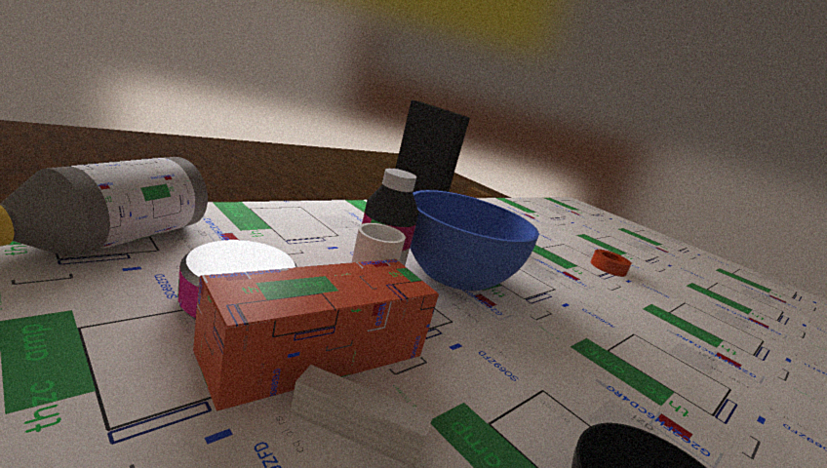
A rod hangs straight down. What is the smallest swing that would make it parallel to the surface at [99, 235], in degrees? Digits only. 15
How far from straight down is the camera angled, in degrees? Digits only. 70
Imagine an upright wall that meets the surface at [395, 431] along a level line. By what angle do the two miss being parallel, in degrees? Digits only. 0
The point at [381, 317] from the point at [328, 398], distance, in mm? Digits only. 65
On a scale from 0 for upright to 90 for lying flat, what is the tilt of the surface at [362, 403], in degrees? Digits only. 89
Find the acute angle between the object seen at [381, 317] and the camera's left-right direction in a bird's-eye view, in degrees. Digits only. 37
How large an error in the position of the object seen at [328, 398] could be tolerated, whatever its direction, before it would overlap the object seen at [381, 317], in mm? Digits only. 6
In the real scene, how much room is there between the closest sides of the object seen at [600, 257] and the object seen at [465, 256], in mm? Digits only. 197
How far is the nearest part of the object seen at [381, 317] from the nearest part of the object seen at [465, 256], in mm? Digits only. 76
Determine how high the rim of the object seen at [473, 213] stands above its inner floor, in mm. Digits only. 72
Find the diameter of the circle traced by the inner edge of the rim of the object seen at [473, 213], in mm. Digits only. 137
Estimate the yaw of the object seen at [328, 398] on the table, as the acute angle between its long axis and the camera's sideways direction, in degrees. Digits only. 16
